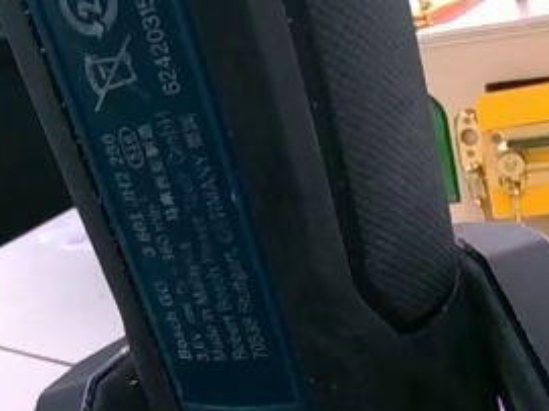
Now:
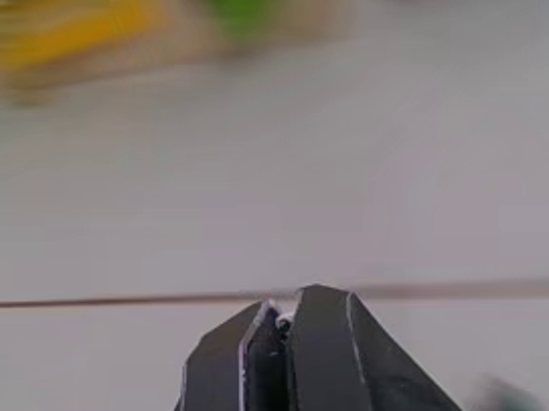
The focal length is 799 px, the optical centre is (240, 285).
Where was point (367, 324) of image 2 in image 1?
on the gripper
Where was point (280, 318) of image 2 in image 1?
on the gripper
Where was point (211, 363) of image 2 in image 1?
on the gripper
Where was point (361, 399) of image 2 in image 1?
on the gripper
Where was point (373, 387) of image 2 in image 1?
on the gripper
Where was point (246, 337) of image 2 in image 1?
on the gripper
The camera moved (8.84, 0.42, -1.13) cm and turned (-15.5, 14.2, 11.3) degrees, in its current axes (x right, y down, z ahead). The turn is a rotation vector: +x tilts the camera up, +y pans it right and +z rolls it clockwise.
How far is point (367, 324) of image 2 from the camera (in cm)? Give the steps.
Same point in image 1: it moves with the camera, so can't triangulate
Depth ≈ 8.1 cm
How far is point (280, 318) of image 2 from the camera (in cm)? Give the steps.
Same point in image 1: it moves with the camera, so can't triangulate
Depth ≈ 8.8 cm
